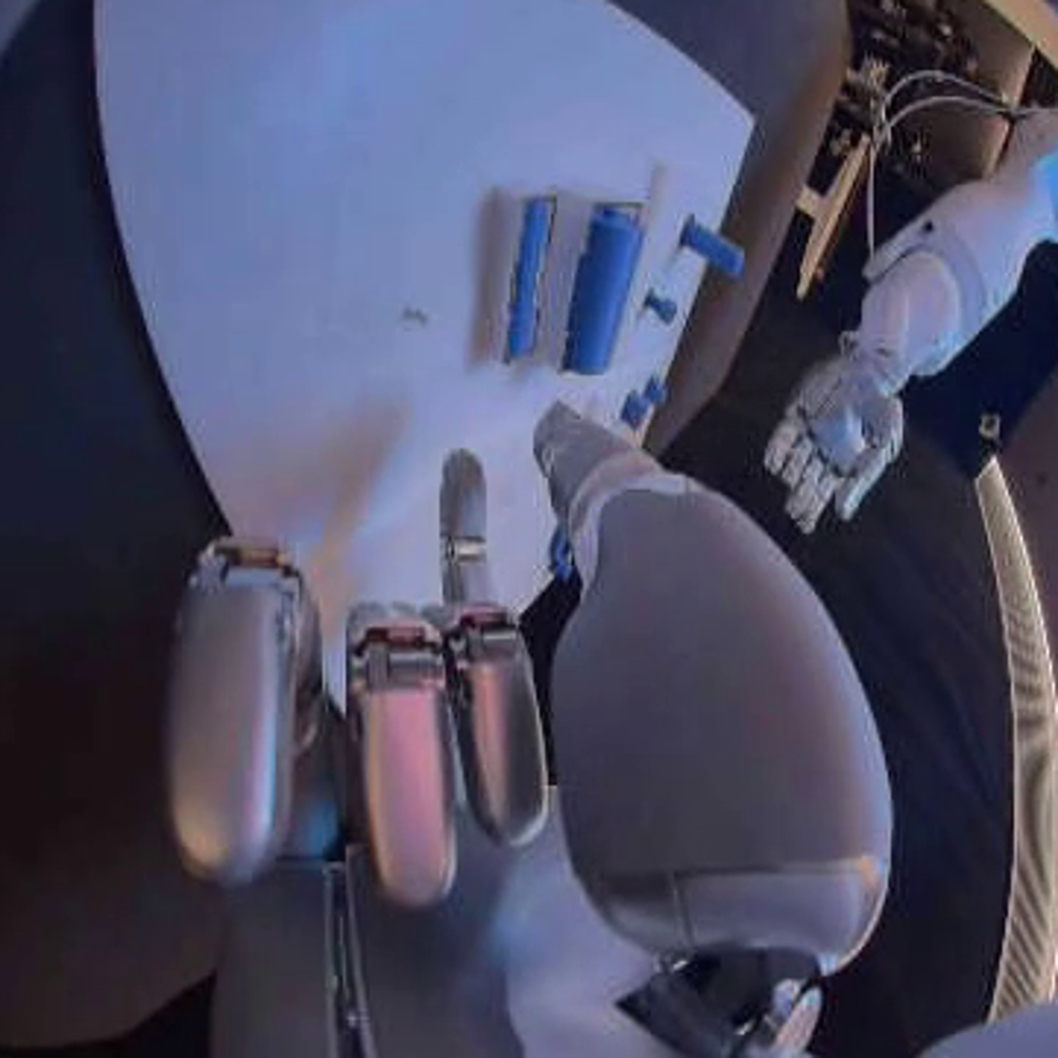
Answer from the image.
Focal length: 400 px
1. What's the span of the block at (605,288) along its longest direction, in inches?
About 2.6 inches.
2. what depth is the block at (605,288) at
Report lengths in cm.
About 15.8 centimetres.
